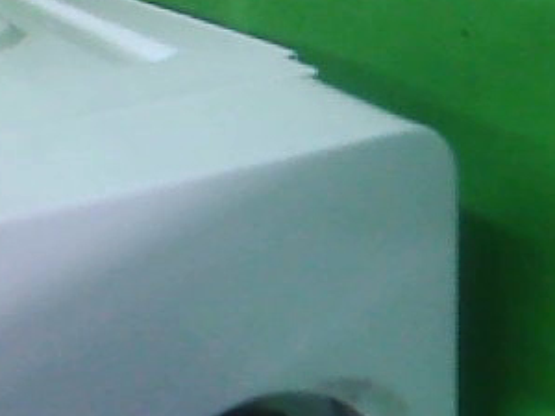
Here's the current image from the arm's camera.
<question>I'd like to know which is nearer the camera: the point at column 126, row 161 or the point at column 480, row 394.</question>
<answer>point at column 126, row 161</answer>
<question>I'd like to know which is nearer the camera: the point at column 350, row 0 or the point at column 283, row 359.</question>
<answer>point at column 283, row 359</answer>
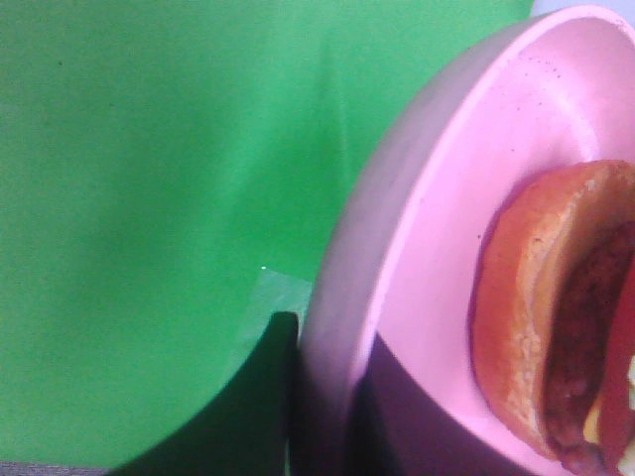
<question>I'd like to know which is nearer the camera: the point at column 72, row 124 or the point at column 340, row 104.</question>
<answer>point at column 72, row 124</answer>
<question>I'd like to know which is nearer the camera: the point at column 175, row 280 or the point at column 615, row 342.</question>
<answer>point at column 615, row 342</answer>
